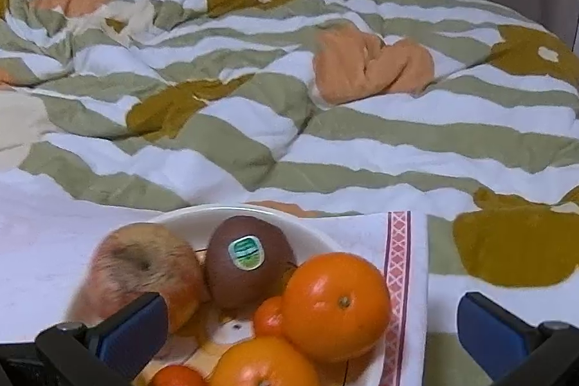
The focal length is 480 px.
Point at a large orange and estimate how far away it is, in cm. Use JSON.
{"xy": [337, 295], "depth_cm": 23.6}
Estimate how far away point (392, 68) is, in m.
0.813
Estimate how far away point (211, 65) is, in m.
0.855
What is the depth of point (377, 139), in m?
0.731
